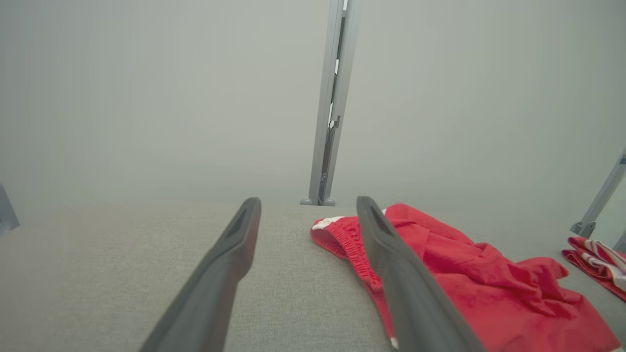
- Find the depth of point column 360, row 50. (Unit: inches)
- 25.2 inches
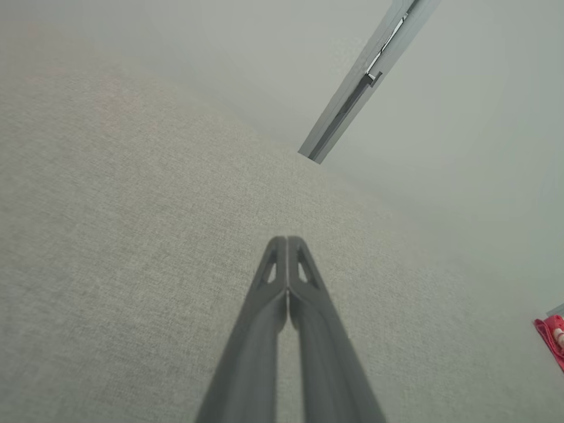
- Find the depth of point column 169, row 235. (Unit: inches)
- 7.6 inches
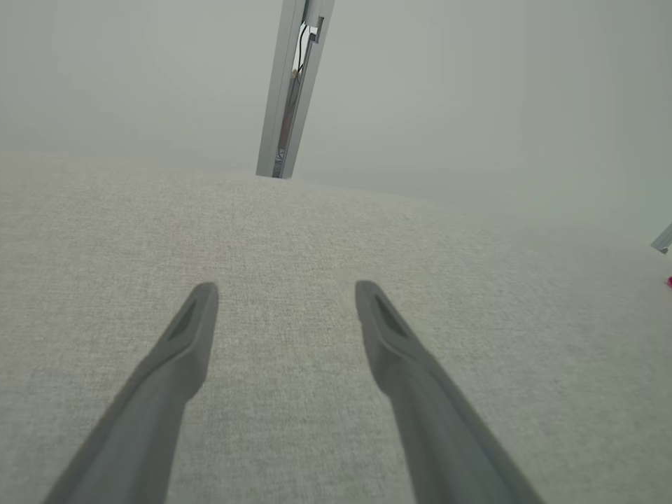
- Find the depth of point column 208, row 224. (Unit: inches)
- 9.2 inches
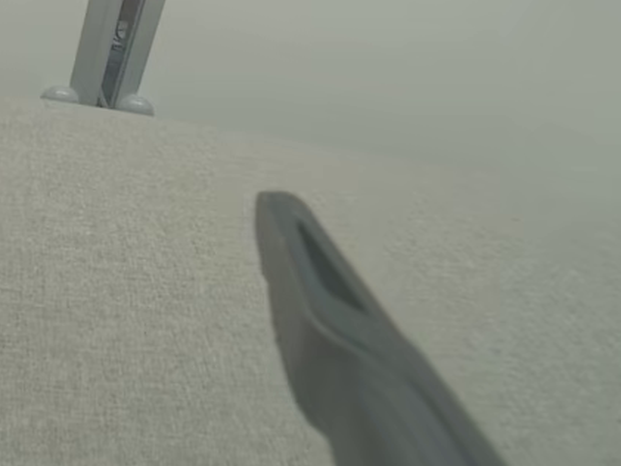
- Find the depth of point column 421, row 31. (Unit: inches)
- 29.6 inches
